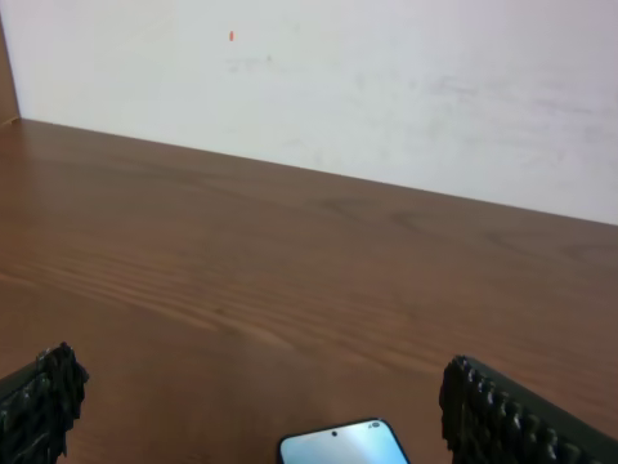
In the photo, does the phone appear to the left of the hand? Yes or no? No.
What's the approach distance from the fingertips to the phone in mm? 97
